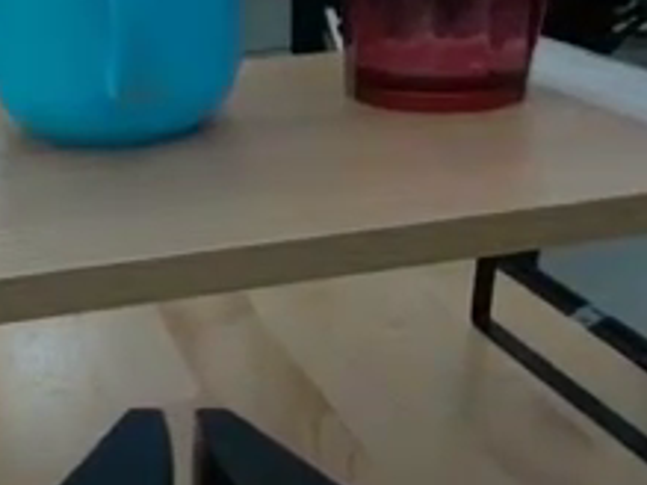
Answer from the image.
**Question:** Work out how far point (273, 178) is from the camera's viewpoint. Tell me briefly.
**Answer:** The camera is 28.0 centimeters from point (273, 178).

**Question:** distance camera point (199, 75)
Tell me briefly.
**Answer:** Close to 29.8 centimeters.

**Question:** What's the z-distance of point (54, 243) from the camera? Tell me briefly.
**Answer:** 23.1 centimeters, roughly.

